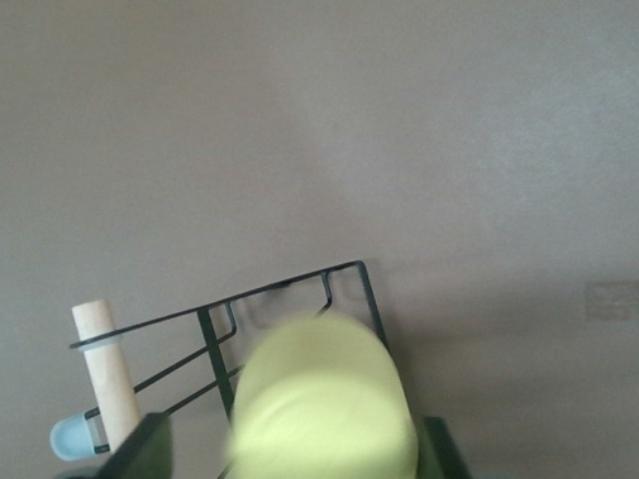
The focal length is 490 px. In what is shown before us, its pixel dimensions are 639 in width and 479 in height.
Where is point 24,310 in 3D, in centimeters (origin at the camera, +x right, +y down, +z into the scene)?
(-26.2, 6.3, 43.7)

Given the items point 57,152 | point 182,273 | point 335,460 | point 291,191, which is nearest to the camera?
point 335,460

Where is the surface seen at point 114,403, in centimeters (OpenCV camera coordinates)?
(-7.5, 6.1, 17.9)

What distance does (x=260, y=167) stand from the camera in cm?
35.3

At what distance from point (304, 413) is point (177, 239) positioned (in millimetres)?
269

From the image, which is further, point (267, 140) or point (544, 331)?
point (267, 140)

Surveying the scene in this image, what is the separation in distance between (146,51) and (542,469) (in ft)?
1.331

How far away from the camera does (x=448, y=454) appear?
0.124 metres

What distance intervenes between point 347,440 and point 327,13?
11.30 inches

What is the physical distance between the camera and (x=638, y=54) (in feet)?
0.887

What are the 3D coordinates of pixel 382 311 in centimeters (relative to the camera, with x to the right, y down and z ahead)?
(4.2, 4.8, 32.6)

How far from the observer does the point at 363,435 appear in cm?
13.6

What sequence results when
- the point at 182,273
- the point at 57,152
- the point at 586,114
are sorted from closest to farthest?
the point at 586,114 < the point at 182,273 < the point at 57,152

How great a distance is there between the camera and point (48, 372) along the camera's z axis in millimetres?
430

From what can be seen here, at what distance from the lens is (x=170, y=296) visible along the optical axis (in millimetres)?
384

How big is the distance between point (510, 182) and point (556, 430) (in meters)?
0.154

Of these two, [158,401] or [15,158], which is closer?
[158,401]

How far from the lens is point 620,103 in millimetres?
274

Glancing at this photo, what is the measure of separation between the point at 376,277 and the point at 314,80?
141mm

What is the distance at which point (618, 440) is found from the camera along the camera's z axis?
0.913 ft

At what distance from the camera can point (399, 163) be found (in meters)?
0.319

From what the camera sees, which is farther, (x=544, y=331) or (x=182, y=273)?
(x=182, y=273)

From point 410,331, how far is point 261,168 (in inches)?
6.07
